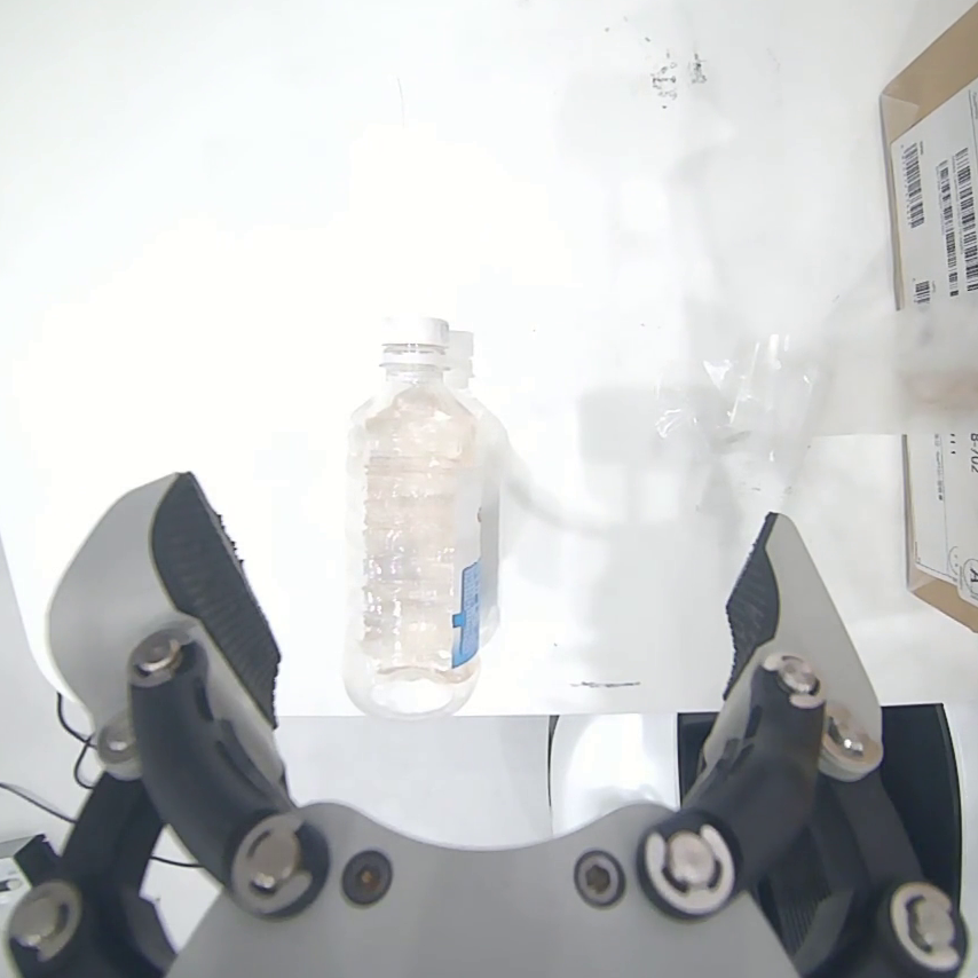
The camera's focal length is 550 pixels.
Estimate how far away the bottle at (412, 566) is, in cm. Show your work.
Physical size ~ 17.6 cm
Endpoints: (411, 716), (414, 319)
Size in pixels = sqrt((414 - 411)**2 + (716 - 319)**2) = 397 px
Depth = focal length * physical size / size in pixels = 550 * 17.6 / 397 = 24.4 cm
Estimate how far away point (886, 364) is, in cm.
25.1
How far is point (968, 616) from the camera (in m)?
0.225
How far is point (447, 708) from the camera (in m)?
0.251
